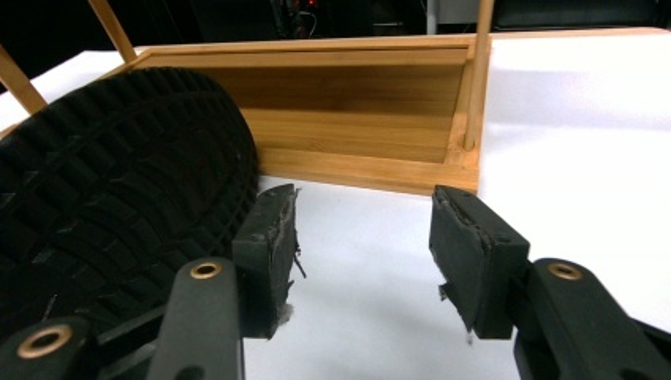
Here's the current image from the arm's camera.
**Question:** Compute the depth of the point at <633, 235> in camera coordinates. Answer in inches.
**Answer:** 6.5

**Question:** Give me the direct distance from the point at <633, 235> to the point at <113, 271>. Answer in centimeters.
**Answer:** 23.6

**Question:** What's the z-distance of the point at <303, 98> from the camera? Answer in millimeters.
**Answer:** 314

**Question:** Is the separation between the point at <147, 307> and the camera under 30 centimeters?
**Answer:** Yes

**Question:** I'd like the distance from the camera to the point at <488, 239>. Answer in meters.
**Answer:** 0.072

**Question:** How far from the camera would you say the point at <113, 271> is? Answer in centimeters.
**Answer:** 13.9

